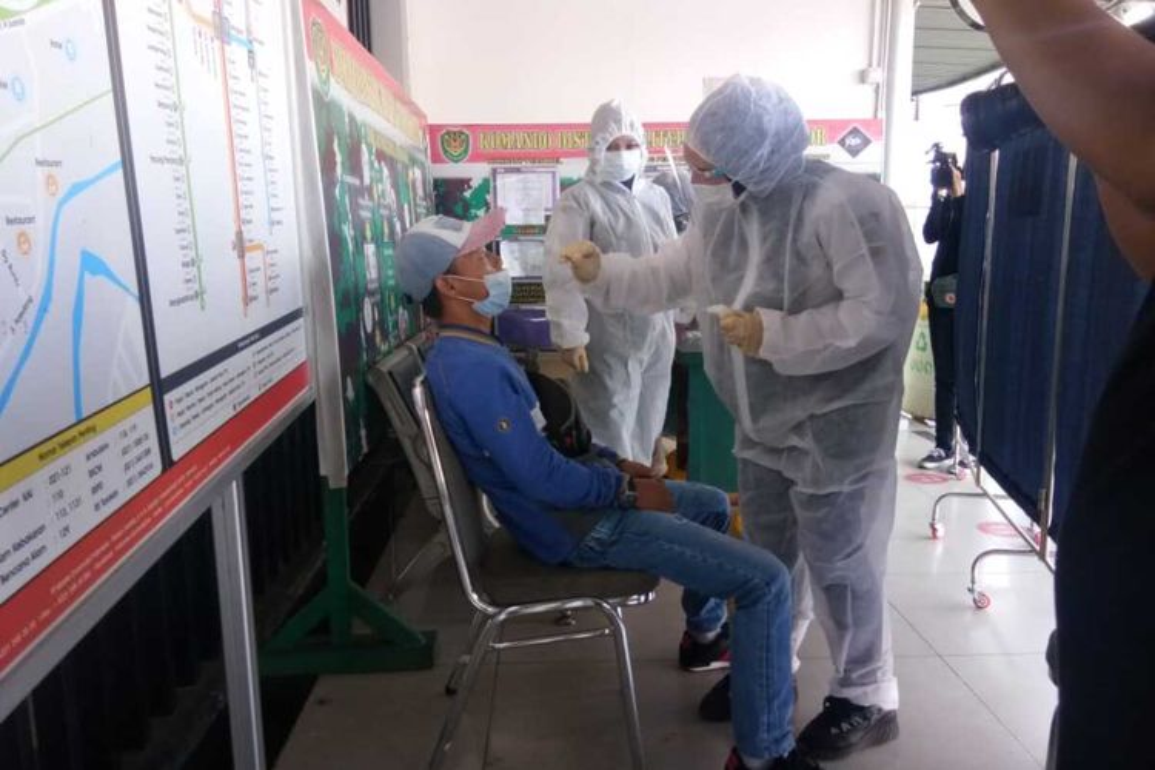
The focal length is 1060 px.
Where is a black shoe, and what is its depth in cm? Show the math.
Pixel: (847, 729)
Endpoints: (798, 739), (897, 718)
Span in pixels = √((897 - 798)² + (739 - 718)²) = 101 px
Physical span ≈ 27.2 cm
Distance from the camera = focal length × physical span / span in pixels = 1060 × 27.2 / 101 = 285.5 cm
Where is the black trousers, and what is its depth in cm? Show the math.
Pixel: (943, 374)
Endpoints: (929, 297), (947, 453)
Span in pixels = √((947 - 929)² + (453 - 297)²) = 157 px
Physical span ≈ 72.7 cm
Distance from the camera = focal length × physical span / span in pixels = 1060 × 72.7 / 157 = 490.8 cm
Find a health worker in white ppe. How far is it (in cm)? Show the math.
Pixel: (795, 371)
Endpoints: (739, 76), (864, 746)
Span in pixels = √((864 - 739)² + (746 - 76)²) = 682 px
Physical span ≈ 175.3 cm
Distance from the camera = focal length × physical span / span in pixels = 1060 × 175.3 / 682 = 272.5 cm
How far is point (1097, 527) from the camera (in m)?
1.514
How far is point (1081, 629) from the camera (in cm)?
154.1
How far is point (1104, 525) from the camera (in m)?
1.508
